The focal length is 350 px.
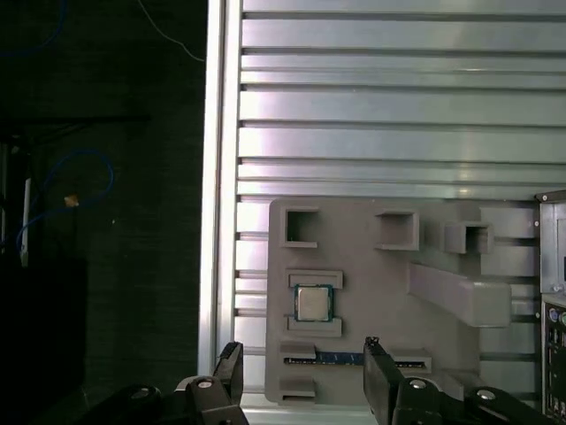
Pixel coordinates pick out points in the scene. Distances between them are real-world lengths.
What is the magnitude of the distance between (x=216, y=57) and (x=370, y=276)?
285 mm

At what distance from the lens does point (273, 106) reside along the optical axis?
14.76 inches

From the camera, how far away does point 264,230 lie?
0.371 metres

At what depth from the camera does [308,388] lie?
339mm

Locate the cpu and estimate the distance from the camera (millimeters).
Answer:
[312,302], 345 millimeters

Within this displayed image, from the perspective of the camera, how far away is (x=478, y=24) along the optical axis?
371 mm

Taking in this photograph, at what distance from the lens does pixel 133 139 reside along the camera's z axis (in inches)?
49.09

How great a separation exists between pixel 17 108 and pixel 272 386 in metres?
1.437

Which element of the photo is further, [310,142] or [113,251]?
[113,251]

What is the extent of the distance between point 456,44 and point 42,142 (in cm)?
132.3

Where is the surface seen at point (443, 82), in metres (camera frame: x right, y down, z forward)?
(0.171, -0.143, 0.371)

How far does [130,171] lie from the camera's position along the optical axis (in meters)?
1.243

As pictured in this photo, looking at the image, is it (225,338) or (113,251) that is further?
(113,251)

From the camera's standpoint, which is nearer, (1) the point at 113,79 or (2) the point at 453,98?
(2) the point at 453,98

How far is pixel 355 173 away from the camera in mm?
370

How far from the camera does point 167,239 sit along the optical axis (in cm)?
122.9

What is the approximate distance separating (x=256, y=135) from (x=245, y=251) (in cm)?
12.5

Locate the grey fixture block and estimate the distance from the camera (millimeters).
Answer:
(371,275), 358 millimeters

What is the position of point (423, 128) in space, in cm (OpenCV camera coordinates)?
(14.9, -9.4, 37.1)
